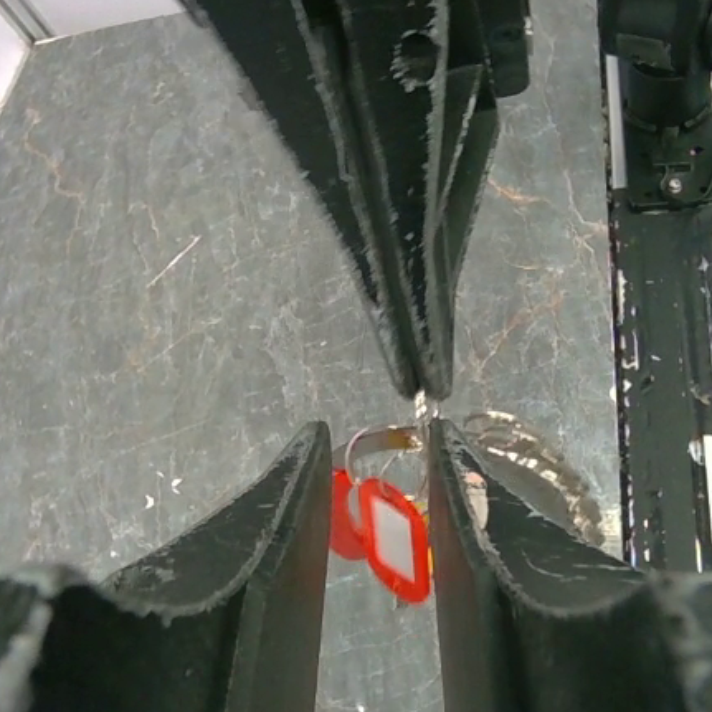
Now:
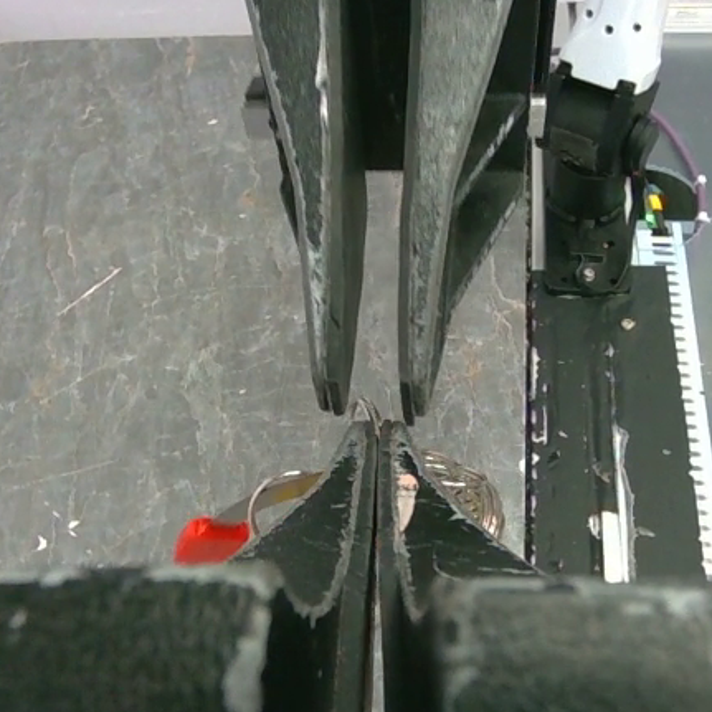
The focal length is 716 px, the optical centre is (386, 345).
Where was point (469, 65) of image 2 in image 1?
out of view
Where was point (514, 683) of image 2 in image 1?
on the gripper
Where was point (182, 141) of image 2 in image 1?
[249, 104]
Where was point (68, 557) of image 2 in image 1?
[174, 513]
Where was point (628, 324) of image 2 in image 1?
out of view
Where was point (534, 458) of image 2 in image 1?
[626, 385]
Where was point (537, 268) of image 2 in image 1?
[619, 186]
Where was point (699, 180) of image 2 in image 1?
out of view
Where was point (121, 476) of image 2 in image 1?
[215, 434]
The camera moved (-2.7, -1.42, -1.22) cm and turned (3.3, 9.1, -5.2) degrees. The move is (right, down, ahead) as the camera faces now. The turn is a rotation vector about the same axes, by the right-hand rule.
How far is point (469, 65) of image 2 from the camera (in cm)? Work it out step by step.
In image 1: out of view, so can't triangulate
Estimated depth ~ 12.8 cm
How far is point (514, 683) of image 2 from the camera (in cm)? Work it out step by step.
In image 1: it moves with the camera, so can't triangulate
Estimated depth ~ 3.0 cm
